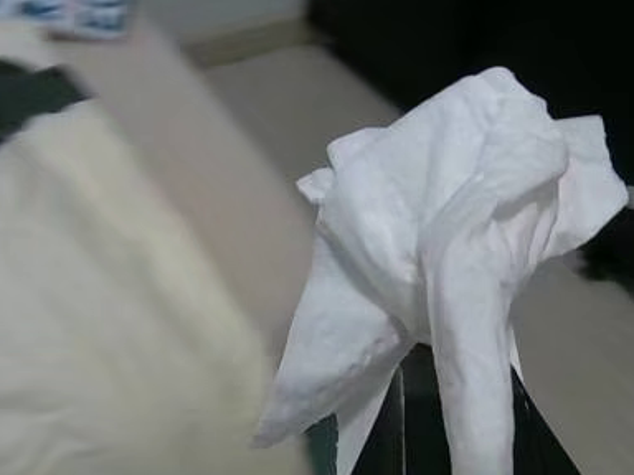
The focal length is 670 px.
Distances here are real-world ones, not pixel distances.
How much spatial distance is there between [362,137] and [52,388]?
0.35m

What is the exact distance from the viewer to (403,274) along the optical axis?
100mm

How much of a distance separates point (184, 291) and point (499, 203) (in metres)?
0.40

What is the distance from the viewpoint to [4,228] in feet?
1.59

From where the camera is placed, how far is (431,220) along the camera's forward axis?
0.10 metres

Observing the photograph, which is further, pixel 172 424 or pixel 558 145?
pixel 172 424

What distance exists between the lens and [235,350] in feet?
1.52

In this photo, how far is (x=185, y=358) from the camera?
0.45m

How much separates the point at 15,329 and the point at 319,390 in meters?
0.37

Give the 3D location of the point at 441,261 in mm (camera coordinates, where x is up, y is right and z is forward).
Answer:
(-3, 16, 85)

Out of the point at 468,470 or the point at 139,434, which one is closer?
the point at 468,470

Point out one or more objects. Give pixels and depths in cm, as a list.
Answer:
- crumpled white tissue (441,238): 9.1 cm

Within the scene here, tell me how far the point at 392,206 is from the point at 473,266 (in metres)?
0.03

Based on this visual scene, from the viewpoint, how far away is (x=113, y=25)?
0.79 metres

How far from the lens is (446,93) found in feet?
0.43

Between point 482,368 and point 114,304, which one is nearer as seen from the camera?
point 482,368

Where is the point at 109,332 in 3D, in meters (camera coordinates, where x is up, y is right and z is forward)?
(-0.063, -0.134, 0.446)

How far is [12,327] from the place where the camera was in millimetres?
434
